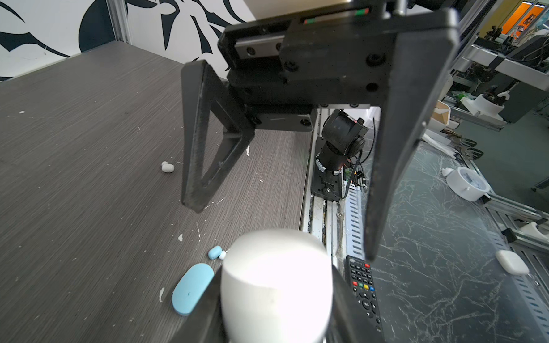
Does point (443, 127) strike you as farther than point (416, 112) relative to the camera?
Yes

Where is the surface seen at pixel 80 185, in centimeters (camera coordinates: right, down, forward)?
(-32.7, 2.1, 35.3)

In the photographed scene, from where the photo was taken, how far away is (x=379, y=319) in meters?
0.32

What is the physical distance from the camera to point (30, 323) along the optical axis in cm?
24.7

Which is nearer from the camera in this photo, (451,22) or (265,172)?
(451,22)

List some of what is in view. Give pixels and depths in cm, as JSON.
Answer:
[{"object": "blue earbud", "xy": [215, 252], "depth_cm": 32.7}, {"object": "tabletop", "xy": [67, 175], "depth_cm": 35.9}, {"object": "white earbud", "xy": [167, 167], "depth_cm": 40.6}, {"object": "blue case", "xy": [192, 288], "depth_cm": 28.0}]

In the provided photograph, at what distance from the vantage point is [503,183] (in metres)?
0.73

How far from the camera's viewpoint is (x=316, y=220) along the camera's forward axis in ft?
1.39

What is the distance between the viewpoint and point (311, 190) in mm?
464

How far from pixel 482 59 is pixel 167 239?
89.8 cm

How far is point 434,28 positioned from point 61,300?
1.363 ft

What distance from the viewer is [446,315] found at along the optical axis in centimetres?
36.6

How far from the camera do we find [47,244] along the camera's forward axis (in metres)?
0.29

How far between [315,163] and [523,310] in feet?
1.54

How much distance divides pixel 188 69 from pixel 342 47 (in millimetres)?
91

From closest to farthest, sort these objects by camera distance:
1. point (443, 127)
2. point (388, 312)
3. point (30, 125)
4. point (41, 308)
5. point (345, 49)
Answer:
1. point (345, 49)
2. point (41, 308)
3. point (388, 312)
4. point (30, 125)
5. point (443, 127)

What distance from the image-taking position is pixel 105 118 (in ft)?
1.52

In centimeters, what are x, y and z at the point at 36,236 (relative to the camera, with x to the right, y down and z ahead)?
(-32.8, 8.3, 29.4)
